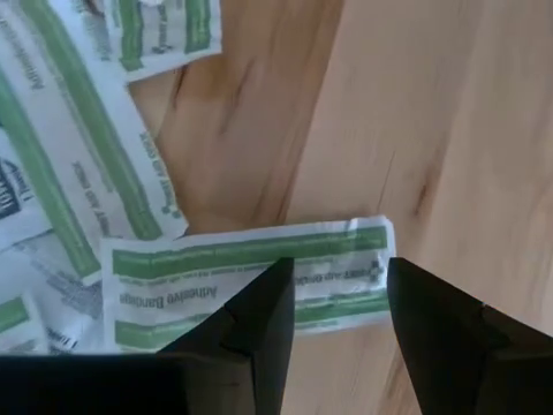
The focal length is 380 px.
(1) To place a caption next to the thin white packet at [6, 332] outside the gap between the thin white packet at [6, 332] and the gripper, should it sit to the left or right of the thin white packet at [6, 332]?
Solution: left
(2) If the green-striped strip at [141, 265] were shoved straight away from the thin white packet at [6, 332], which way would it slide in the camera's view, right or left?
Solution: right
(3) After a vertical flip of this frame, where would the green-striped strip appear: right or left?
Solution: left
